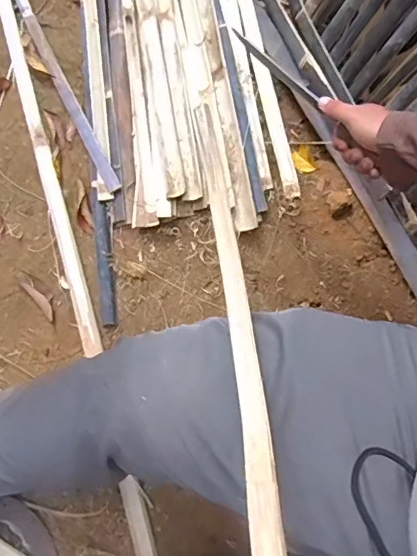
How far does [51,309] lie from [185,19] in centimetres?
70.6

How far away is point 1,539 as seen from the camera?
0.776 meters

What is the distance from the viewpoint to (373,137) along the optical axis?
1.909 ft

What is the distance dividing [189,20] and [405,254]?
2.263ft

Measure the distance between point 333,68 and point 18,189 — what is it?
2.265ft

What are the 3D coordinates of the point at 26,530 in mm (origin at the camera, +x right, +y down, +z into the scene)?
(-294, 405, 795)

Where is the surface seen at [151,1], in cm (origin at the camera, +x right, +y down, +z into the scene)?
(-13.2, -63.9, 104.3)

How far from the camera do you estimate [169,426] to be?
0.460 m

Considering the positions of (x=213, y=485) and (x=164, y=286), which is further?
(x=164, y=286)

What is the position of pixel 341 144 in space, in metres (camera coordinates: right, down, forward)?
(0.182, -0.184, 0.643)

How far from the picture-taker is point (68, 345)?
0.869 metres

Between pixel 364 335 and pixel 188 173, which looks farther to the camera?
pixel 188 173

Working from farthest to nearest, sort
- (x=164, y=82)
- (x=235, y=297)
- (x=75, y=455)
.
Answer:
(x=164, y=82) > (x=75, y=455) > (x=235, y=297)

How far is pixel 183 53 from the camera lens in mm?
1011

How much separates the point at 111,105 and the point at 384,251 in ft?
2.074

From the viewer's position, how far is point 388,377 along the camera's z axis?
1.486ft

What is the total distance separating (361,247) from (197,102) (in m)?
0.450

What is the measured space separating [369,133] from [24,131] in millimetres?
722

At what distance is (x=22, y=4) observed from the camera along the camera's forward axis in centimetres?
105.2

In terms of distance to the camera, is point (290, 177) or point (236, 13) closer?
point (290, 177)

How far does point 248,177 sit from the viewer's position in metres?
0.913

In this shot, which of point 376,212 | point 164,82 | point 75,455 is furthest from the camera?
point 164,82

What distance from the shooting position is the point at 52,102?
98.1 cm
